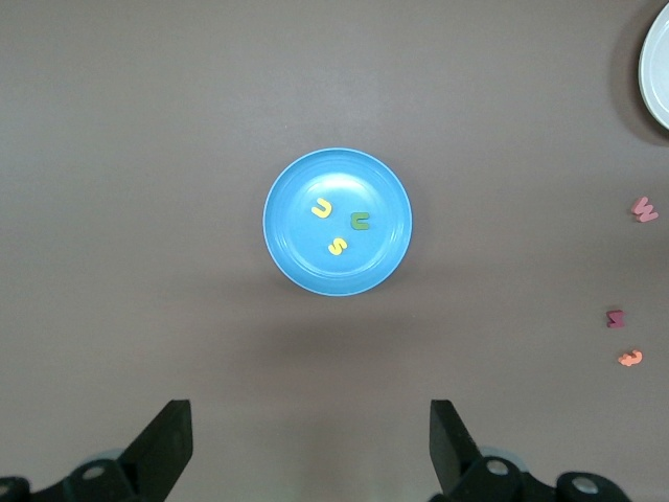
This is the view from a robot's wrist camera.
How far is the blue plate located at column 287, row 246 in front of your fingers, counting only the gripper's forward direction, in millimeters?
398 millimeters

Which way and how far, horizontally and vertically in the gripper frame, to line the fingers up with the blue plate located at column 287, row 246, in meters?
Left by 0.059 meters; up by 0.040 meters

